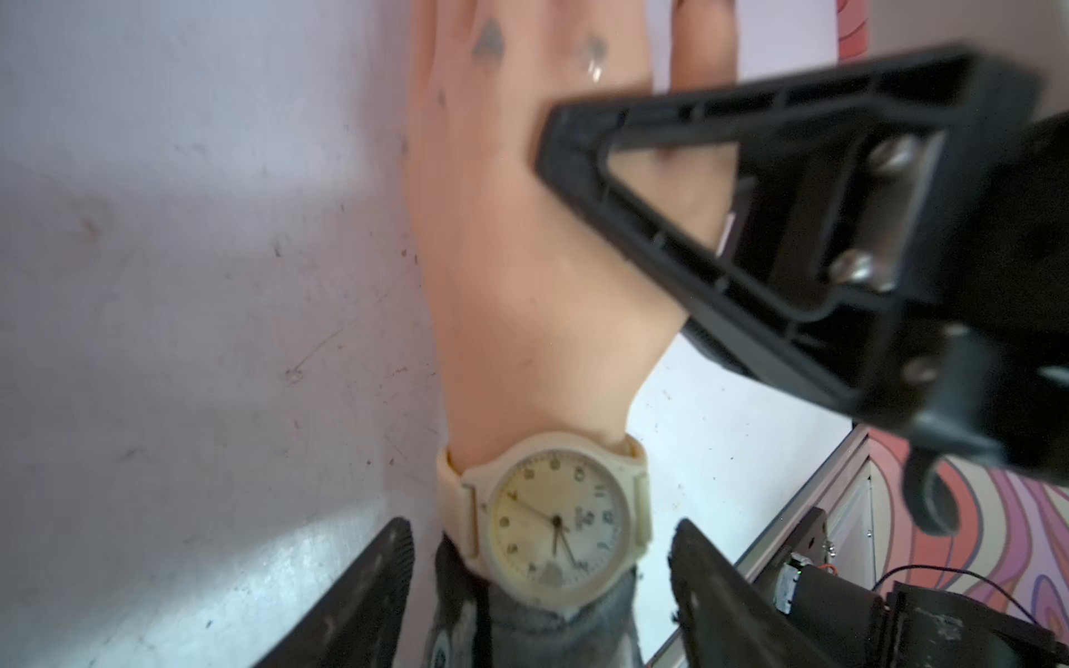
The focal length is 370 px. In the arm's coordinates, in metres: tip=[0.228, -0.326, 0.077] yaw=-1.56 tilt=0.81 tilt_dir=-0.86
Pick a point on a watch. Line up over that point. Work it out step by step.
Watch: at (558, 520)
Spot straight below the gripper: (534, 540)
Offset right in the picture ≈ -0.001 m
Offset up in the picture ≈ 0.008 m
Picture right, in the arm's axes = (cos(yaw), sin(yaw)) = (cos(-1.56), sin(-1.56)) = (0.011, -1.000)
Picture up, in the arm's axes = (-sin(yaw), cos(yaw)) = (1.000, 0.011)
Move = offset right · picture right + offset up · picture up = -0.001 · (0.011, -1.000) + 0.008 · (1.000, 0.011) = (0.008, 0.001) m
Goal = tip + move = (0.228, -0.326) + (0.008, 0.001) = (0.236, -0.325) m
Distance to move = √(0.008² + 0.001²) = 0.008 m
Already lined up (within 0.02 m)? 0.008 < 0.02, so yes
